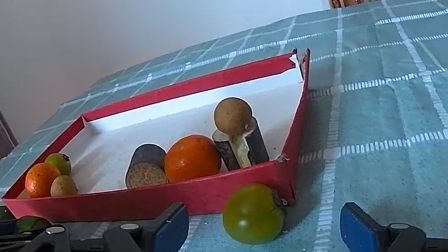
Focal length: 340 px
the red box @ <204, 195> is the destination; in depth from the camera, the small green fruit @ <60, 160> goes closer
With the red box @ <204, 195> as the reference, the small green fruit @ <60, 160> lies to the left in the picture.
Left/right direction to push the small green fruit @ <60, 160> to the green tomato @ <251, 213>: right.
